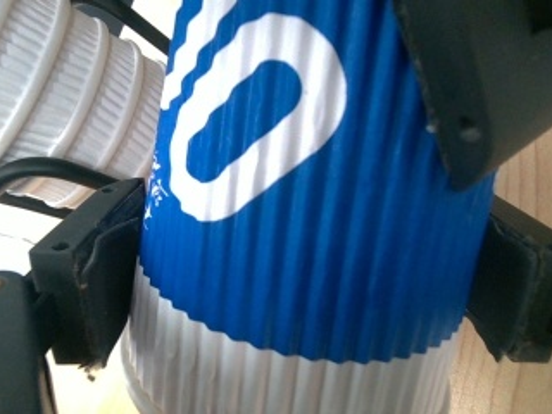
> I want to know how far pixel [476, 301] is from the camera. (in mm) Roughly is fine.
approximately 81 millimeters
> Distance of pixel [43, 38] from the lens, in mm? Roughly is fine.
approximately 118 millimeters
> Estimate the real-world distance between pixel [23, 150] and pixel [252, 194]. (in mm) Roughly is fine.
approximately 108 millimeters
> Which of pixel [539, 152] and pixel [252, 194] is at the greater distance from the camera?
pixel [539, 152]
